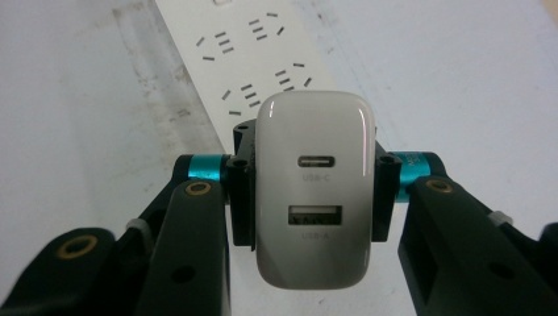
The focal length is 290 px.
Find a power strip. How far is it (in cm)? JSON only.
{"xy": [250, 55], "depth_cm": 19.3}
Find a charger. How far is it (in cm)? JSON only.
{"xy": [315, 127], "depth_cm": 8.4}
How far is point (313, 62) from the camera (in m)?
0.20
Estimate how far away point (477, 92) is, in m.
0.24
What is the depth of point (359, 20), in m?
0.24
